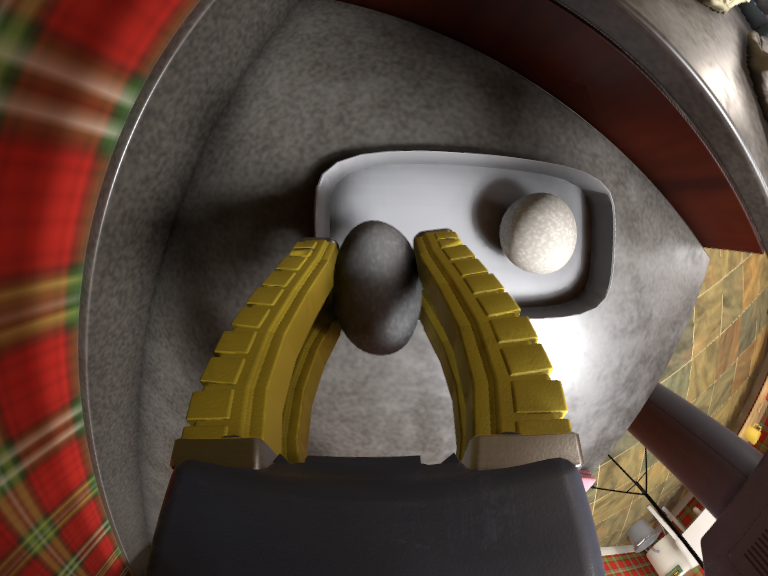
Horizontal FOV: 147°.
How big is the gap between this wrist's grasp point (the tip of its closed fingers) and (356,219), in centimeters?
11.7

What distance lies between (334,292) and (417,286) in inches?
1.40

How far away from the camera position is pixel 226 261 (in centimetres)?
26.2

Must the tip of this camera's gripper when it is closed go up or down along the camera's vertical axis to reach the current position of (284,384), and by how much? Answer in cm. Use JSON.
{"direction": "down", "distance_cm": 3.4}

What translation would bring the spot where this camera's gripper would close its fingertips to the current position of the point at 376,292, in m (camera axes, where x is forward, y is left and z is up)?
(-0.032, 0.000, -0.007)

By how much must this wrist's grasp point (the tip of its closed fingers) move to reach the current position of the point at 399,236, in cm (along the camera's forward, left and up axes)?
(-1.7, -0.9, 1.7)

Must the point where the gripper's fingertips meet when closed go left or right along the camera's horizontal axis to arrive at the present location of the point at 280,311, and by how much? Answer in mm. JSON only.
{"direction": "left", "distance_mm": 32}

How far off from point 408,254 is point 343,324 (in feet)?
0.133

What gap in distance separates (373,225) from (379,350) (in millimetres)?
54

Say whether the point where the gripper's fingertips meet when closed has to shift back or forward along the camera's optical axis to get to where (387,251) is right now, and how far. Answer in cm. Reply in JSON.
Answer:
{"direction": "back", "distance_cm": 2.8}

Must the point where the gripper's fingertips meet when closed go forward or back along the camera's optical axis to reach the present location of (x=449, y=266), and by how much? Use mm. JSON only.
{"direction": "back", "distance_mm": 38}

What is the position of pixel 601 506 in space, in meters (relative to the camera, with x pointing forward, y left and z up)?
(1.392, -1.636, -1.644)

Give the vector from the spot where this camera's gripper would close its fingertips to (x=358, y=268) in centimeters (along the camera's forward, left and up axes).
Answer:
(-3.0, 0.7, 0.3)

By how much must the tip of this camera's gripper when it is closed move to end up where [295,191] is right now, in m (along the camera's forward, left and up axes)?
(0.102, 0.076, 0.081)

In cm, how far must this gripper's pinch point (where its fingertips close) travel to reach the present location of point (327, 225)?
11.7

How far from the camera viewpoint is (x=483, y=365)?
0.073 metres

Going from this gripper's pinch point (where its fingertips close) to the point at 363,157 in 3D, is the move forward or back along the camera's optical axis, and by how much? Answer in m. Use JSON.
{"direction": "forward", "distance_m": 0.066}

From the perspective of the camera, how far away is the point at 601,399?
272mm

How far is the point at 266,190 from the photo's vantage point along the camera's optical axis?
250mm

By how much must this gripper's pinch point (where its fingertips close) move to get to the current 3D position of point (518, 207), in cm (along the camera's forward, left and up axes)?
(5.6, -10.3, 5.5)
